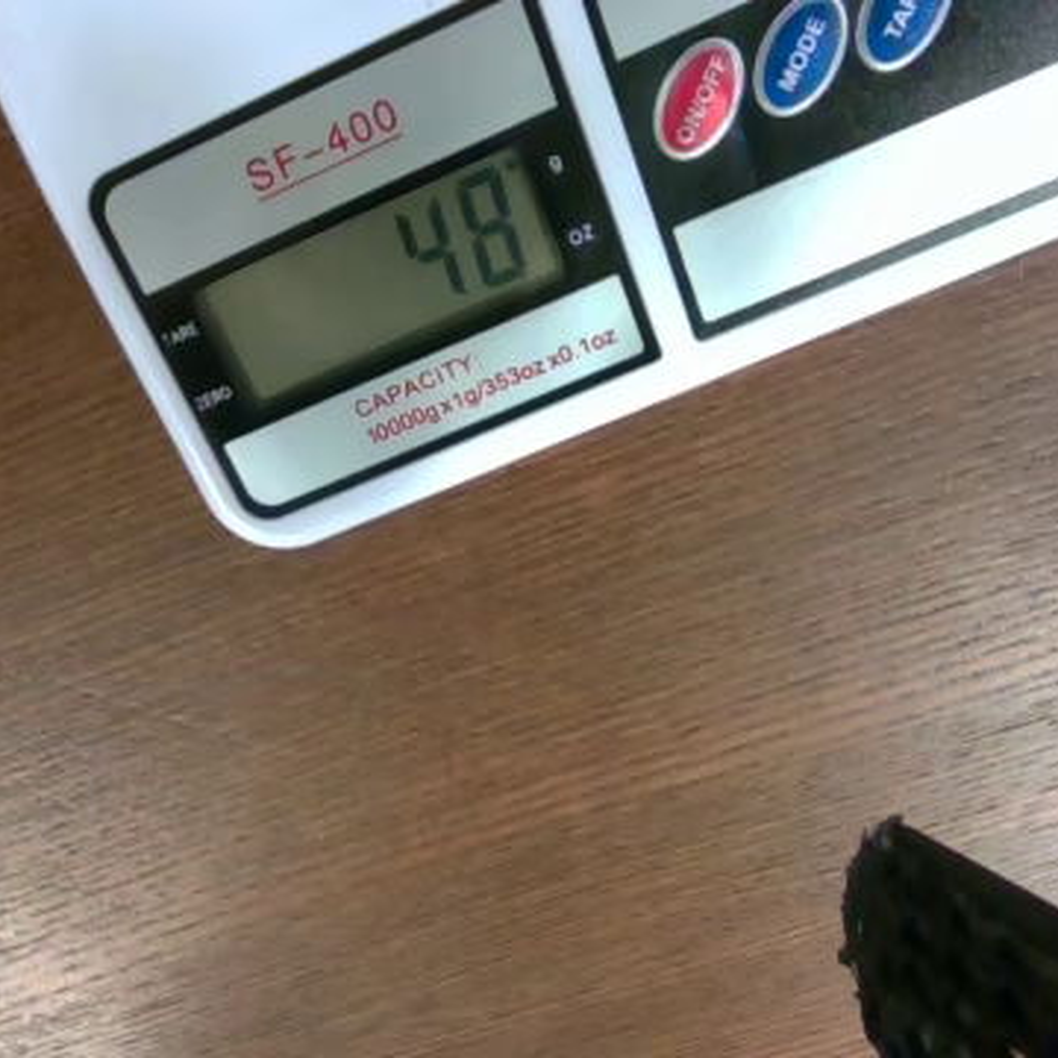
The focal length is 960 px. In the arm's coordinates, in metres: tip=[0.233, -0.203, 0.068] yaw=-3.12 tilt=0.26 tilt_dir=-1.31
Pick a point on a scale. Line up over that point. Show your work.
Scale: at (448, 221)
Going straight down, the gripper lands at: (440, 634)
Gap right in the picture ≈ 0.000 m
Gap up in the picture ≈ 0.069 m
Picture right, in the arm's axes = (cos(yaw), sin(yaw)) = (cos(-3.12), sin(-3.12)) = (-1.000, -0.022)
Picture up, in the arm's axes = (-sin(yaw), cos(yaw)) = (0.022, -1.000)
Move = gap right × picture right + gap up × picture up = 0.000 × (-1.000, -0.022) + 0.069 × (0.022, -1.000) = (0.002, -0.069) m
Target = tip + move = (0.233, -0.203) + (0.002, -0.069) = (0.235, -0.272) m
Length of the move = √(0.002² + (-0.069)²) = 0.069 m
Already lined up (within 0.02 m)? 0.069 ≥ 0.02, so no
